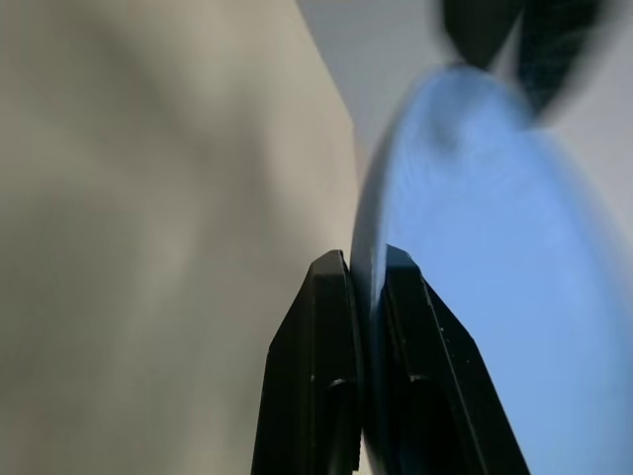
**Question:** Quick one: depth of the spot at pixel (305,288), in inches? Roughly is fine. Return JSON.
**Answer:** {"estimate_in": 3}

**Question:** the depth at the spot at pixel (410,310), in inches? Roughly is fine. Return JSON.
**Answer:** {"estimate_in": 3}

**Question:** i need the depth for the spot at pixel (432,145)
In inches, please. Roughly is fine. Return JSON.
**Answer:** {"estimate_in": 5}

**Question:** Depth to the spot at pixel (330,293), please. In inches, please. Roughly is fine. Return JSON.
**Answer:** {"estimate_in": 3}

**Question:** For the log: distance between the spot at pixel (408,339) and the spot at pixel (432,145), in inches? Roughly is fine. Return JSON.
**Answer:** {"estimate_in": 4}

